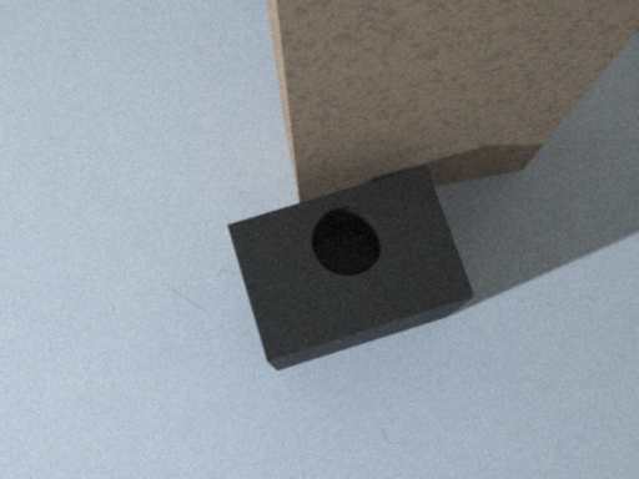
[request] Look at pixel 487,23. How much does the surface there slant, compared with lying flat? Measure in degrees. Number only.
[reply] 90
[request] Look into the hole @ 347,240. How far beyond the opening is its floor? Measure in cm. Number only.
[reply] 4
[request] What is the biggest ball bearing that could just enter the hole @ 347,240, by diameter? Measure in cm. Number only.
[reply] 3
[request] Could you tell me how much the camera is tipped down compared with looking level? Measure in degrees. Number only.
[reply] 76
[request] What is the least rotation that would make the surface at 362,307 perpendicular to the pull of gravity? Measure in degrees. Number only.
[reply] 0
